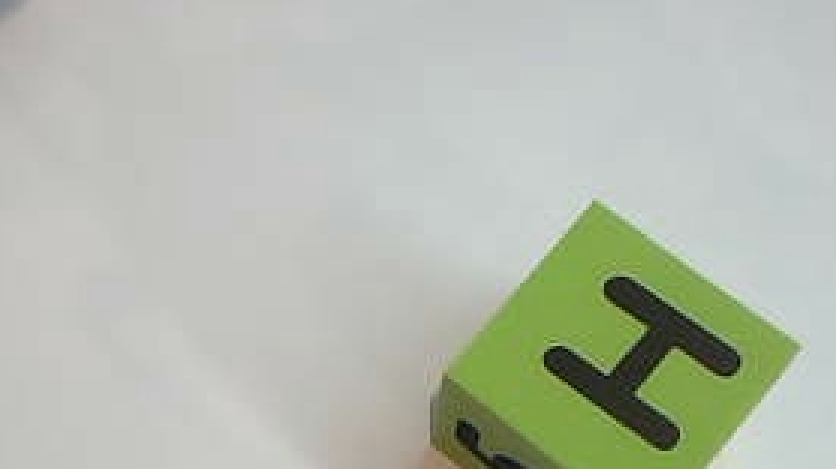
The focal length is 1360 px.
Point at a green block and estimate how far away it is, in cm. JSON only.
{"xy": [614, 368], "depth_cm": 27.4}
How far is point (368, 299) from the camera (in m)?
0.336
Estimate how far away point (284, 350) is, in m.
0.333
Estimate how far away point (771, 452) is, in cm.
31.7
